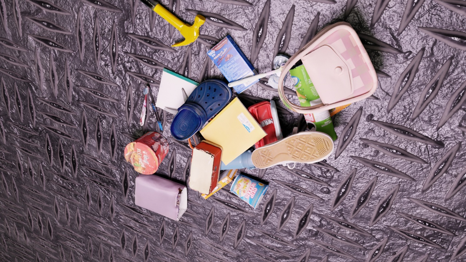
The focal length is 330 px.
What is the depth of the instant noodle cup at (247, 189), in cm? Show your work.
Edge pixels: (233, 180), (262, 197)
Actual size across the view ≈ 11.7 cm
Size in the image = √((262 - 233)² + (197 - 180)²) = 34 px
Depth = focal length · actual size / size in the image = 330 · 11.7 / 34 = 113.6 cm
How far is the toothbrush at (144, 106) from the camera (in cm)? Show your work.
Edge pixels: (146, 85), (141, 126)
Actual size across the view ≈ 14.3 cm
Size in the image = √((146 - 141)² + (126 - 85)²) = 41 px
Depth = focal length · actual size / size in the image = 330 · 14.3 / 41 = 115.1 cm
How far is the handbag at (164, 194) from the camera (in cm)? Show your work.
Edge pixels: (135, 186), (187, 205)
Actual size across the view ≈ 21.9 cm
Size in the image = √((187 - 135)² + (205 - 186)²) = 55 px
Depth = focal length · actual size / size in the image = 330 · 21.9 / 55 = 131.4 cm
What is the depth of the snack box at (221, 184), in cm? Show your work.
Edge pixels: (234, 169), (205, 199)
Actual size across the view ≈ 15.0 cm
Size in the image = √((234 - 205)² + (199 - 169)²) = 42 px
Depth = focal length · actual size / size in the image = 330 · 15.0 / 42 = 117.9 cm
